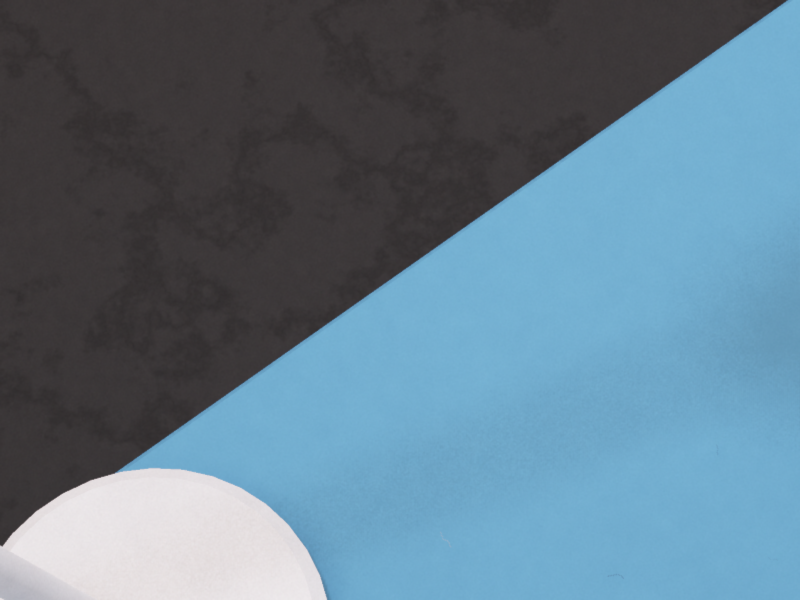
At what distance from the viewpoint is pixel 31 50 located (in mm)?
1666

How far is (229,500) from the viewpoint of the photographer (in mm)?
569

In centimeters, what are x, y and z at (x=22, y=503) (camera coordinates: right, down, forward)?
(-33.5, 18.1, 146.5)

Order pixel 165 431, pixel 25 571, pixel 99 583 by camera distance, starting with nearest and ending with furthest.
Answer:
pixel 25 571 < pixel 99 583 < pixel 165 431

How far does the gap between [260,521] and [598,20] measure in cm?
119.5

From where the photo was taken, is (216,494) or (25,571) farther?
(216,494)

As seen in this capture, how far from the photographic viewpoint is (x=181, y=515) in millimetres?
566

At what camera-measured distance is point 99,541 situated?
563 mm

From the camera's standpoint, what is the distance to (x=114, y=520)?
566 millimetres

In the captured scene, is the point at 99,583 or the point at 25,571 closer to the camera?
the point at 25,571

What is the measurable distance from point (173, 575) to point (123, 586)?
0.67 inches

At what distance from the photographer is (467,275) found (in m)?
0.624

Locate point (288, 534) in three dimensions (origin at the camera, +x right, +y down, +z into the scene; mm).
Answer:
(-38, 80, 566)

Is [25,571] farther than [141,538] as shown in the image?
No

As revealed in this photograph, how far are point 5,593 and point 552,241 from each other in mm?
271

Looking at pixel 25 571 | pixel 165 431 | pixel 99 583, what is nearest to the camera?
pixel 25 571

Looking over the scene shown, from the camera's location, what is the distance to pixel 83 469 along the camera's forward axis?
147.8cm

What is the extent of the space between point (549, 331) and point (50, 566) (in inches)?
7.82

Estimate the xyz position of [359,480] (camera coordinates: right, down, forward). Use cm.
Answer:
(-1.4, 6.5, 59.0)

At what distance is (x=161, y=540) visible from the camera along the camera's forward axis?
22.15 inches

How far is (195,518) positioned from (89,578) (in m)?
0.041

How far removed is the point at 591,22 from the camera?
1.677 meters
